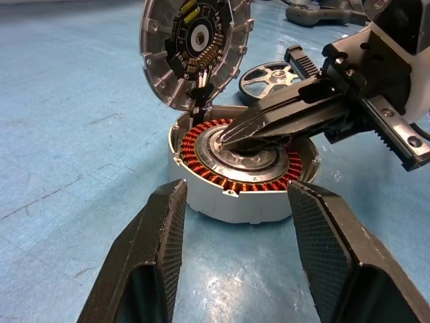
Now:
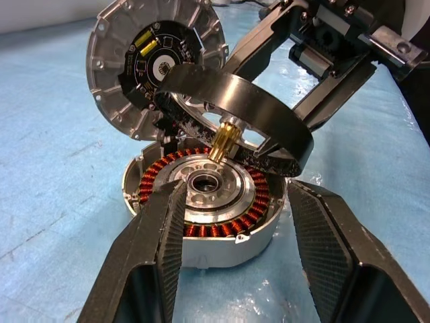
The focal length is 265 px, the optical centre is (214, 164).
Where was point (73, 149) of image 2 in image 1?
[93, 118]
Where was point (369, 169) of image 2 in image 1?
[389, 173]
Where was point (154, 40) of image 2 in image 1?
[196, 8]
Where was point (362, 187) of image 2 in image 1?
[381, 188]
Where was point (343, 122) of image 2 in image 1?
hidden
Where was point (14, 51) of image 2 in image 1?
[40, 20]
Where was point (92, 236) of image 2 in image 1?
[107, 201]
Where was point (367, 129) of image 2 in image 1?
hidden
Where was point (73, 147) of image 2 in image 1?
[93, 115]
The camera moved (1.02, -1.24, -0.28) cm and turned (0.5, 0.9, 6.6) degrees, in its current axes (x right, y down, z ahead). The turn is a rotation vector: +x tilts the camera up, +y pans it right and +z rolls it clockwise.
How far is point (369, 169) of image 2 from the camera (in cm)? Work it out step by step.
Match in image 1: (389, 173)
Lens distortion: small
Corrected for the turn = (389, 173) rotated by (-0.5, -0.9, -6.6) degrees = (383, 155)
Parallax in x = 383 − 369 = 14 px
Pixels from centre = 383 − 214 = 169 px
Depth = (focal length × move right − pixels from centre × move ahead) / parallax = (265 × 1.02 − 169 × (-0.28)) / 14 = (270.3 − (-47.32)) / 14 = 317.62 / 14 = 22.7 cm
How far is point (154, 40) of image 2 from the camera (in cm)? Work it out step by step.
Match in image 1: (196, 8)
Lens distortion: small
Corrected for the turn = (196, 8) rotated by (-0.5, -0.9, -6.6) degrees = (174, 14)
Parallax in y = 14 − 40 = -26 px
Pixels from centre = 14 − 164 = -150 px
Depth = (focal length × move down − pixels from centre × move ahead) / parallax = (265 × (-1.24) − (-150) × (-0.28)) / (-26) = (-328.6 − 42) / (-26) = -370.6 / (-26) = 14.3 cm
